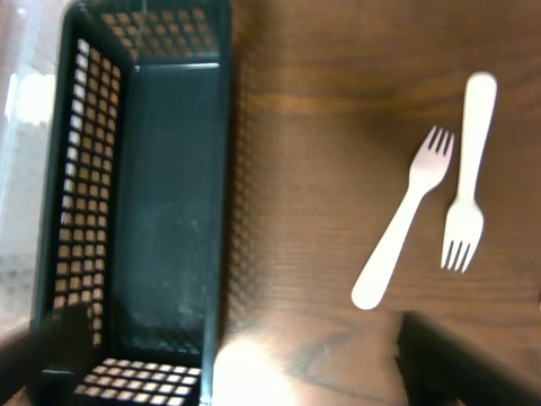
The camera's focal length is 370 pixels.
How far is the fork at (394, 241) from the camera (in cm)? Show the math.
True size ≈ 15.9 cm
Edge pixels: (363, 308), (446, 131)
Size in pixels = sqrt((446 - 363)^2 + (308 - 131)^2) = 195 px
Distance = focal length * true size / size in pixels = 370 * 15.9 / 195 = 30.2 cm
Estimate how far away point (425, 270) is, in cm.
29.0
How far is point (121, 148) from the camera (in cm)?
33.9
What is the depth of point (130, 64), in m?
0.340
